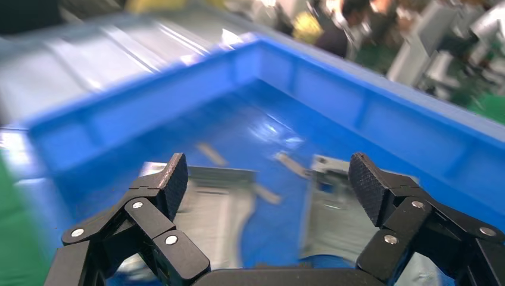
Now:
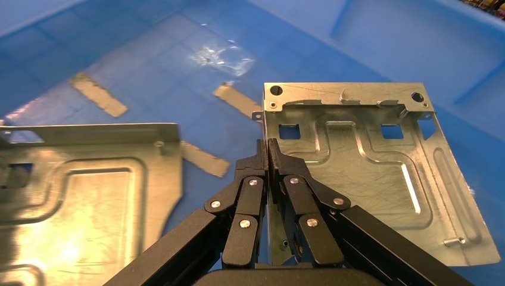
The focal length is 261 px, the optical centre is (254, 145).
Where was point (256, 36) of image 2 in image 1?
[307, 124]
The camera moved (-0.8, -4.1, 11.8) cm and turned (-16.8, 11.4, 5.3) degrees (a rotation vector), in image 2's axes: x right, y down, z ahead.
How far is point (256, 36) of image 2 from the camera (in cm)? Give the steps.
Match in image 1: (307, 124)
Lens distortion: small
With the camera's turn undone = (307, 124) rotated by (16.8, -11.4, -5.3) degrees = (250, 41)
Disparity in x = 250 - 256 = -6 px, too small to triangulate
Estimated depth ≈ 31.2 cm
